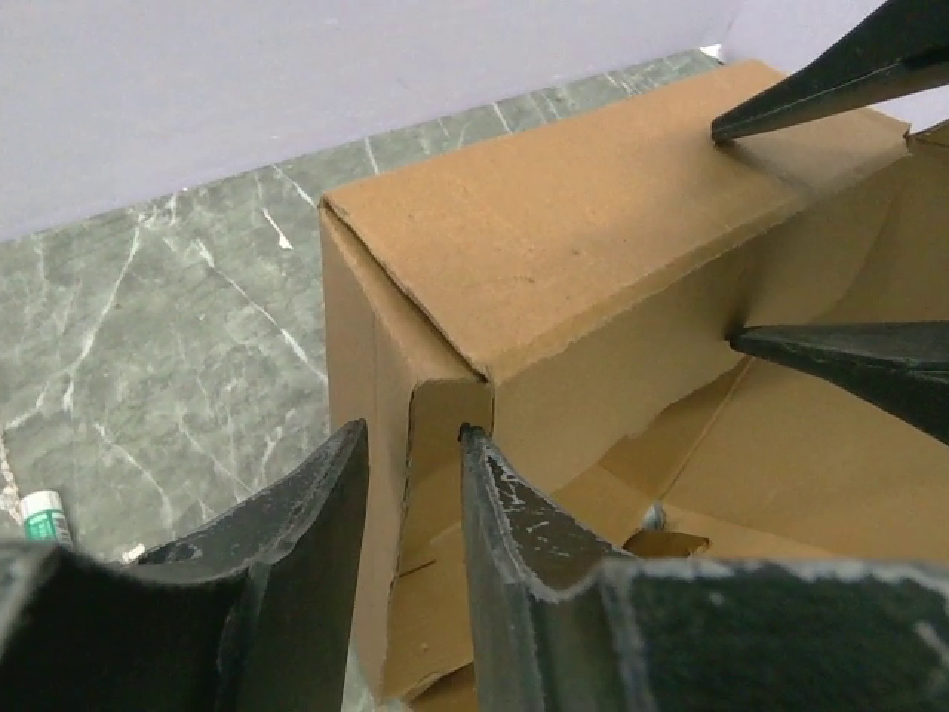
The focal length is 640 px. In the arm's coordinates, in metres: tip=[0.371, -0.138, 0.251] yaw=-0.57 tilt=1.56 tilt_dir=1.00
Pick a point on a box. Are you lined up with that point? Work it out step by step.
Box: at (553, 260)
Going straight down, the gripper lands at: (414, 435)
Gap right in the image ≈ 0.030 m
Gap up in the image ≈ 0.033 m
Image right, in the arm's axes = (cos(yaw), sin(yaw)) = (cos(-0.57), sin(-0.57)) = (0.842, -0.540)
Image up, in the arm's axes = (-sin(yaw), cos(yaw)) = (0.540, 0.842)
Move = gap right × image right + gap up × image up = 0.030 × (0.842, -0.540) + 0.033 × (0.540, 0.842) = (0.043, 0.012) m
New position = tip + move = (0.371, -0.138) + (0.043, 0.012) = (0.414, -0.126) m
Distance to move = √(0.043² + 0.012²) = 0.045 m
Lined up (within 0.02 m)? 0.045 ≥ 0.02, so no
